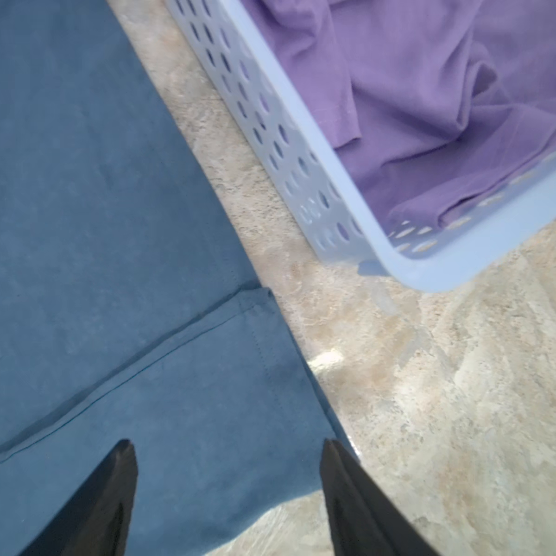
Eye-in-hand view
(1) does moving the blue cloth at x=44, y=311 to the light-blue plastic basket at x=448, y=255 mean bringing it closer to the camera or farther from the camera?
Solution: closer
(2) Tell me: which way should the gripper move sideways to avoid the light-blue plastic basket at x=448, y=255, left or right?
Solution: left
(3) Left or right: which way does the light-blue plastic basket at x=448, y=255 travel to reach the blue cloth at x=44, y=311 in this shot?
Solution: left
